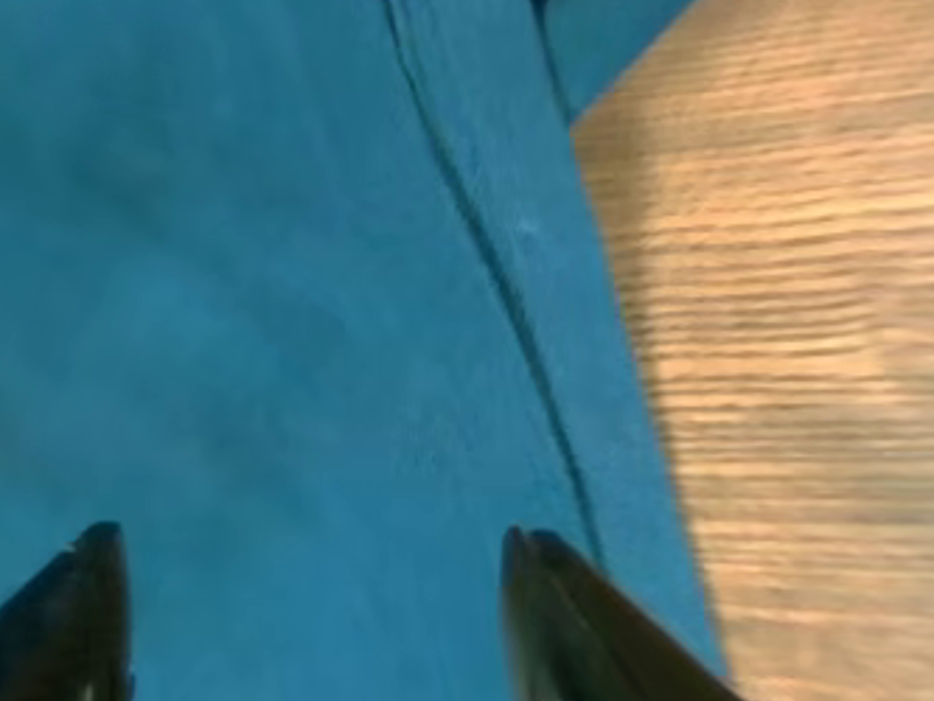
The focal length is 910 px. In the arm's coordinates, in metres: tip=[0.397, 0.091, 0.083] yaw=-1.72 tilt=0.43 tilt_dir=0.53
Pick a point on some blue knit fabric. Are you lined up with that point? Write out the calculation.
Blue knit fabric: at (136, 264)
Where the gripper would land: (467, 365)
Offset right in the picture ≈ -0.074 m
Offset up in the picture ≈ 0.017 m
Picture right, in the arm's axes = (cos(yaw), sin(yaw)) = (cos(-1.72), sin(-1.72)) = (-0.149, -0.989)
Picture up, in the arm's axes = (-sin(yaw), cos(yaw)) = (0.989, -0.149)
Move = offset right × picture right + offset up × picture up = -0.074 × (-0.149, -0.989) + 0.017 × (0.989, -0.149) = (0.028, 0.071) m
Goal = tip + move = (0.397, 0.091) + (0.028, 0.071) = (0.425, 0.162) m
Length of the move = √(0.028² + 0.071²) = 0.076 m
Lined up (within 0.02 m)? 0.076 ≥ 0.02, so no
